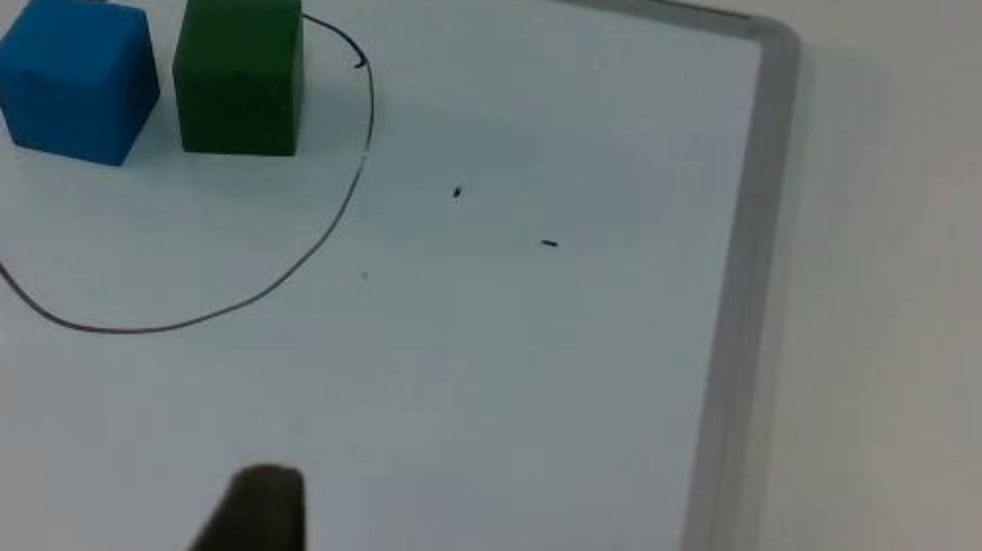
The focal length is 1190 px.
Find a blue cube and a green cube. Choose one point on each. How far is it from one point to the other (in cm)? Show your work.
Blue cube: at (77, 75), depth ≈ 47.5 cm
Green cube: at (239, 75), depth ≈ 47.4 cm
Difference across the image ≈ 6.4 cm
Depth difference = 47.5 - 47.4 = 0.1 cm
Distance = √(difference across the image² + depth difference²) = √(6.4² + 0.1²) = 6.4 cm
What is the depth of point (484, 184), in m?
0.51
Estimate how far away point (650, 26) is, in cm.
57.7
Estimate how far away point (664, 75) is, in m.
0.55
